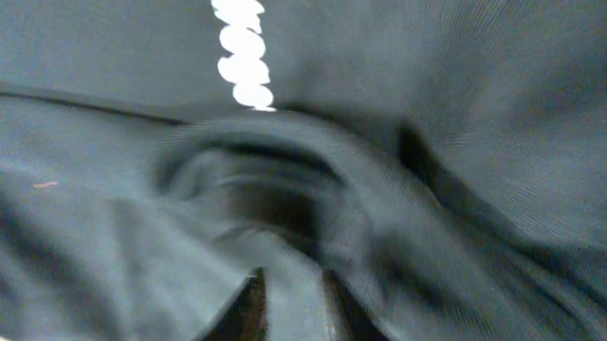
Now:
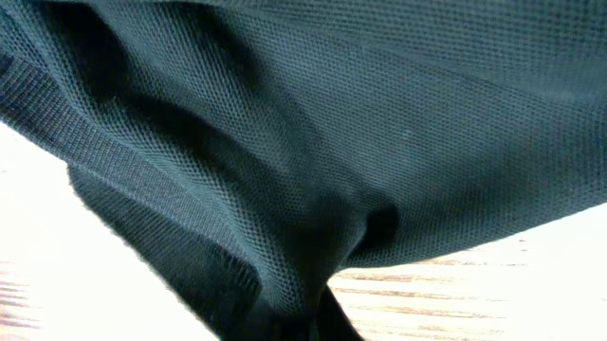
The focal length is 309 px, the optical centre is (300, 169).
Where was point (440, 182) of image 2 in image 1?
out of view
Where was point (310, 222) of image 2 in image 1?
out of view
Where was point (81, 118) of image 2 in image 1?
out of view
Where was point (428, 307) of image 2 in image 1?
out of view
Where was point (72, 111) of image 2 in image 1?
out of view
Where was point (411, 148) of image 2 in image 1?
out of view
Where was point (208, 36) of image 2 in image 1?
out of view
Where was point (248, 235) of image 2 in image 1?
out of view
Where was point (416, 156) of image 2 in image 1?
out of view
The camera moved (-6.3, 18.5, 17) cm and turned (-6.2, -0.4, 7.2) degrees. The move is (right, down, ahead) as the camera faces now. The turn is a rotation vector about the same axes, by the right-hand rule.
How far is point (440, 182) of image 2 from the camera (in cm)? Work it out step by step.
Same point in image 1: out of view, so can't triangulate
Depth by eye: about 8.5 cm
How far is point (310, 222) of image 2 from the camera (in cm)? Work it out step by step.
Same point in image 1: out of view, so can't triangulate
Depth by eye: about 8.7 cm
